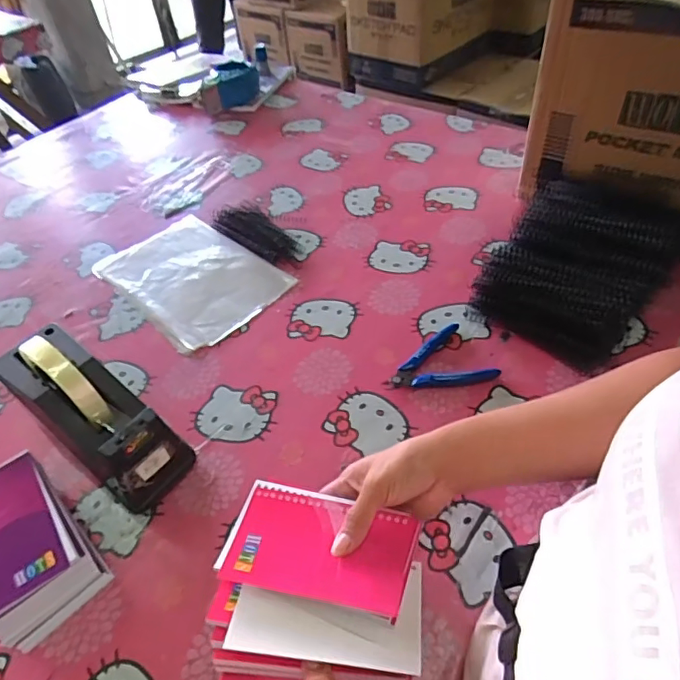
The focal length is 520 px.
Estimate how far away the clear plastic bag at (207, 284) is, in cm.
73.1
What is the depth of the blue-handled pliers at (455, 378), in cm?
57.6
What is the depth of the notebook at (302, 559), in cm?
39.4
